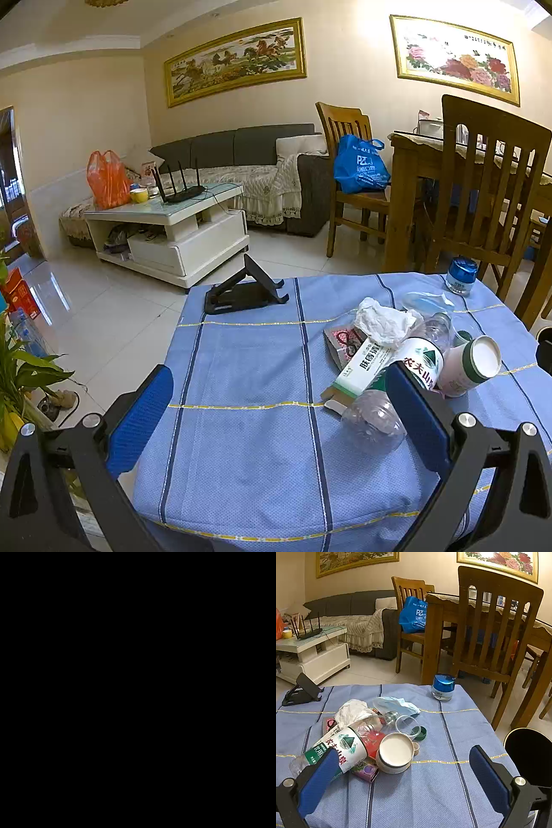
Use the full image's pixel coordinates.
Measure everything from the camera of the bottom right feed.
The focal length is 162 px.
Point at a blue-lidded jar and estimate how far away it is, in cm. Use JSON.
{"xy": [443, 687], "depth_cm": 44.2}
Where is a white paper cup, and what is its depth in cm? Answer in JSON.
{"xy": [395, 753], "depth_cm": 22.8}
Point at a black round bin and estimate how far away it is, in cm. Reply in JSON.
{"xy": [533, 756], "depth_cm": 40.8}
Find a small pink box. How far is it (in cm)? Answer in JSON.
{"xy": [365, 770], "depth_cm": 26.2}
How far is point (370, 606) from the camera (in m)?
2.097
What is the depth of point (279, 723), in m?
0.356
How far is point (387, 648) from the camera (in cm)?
172.2
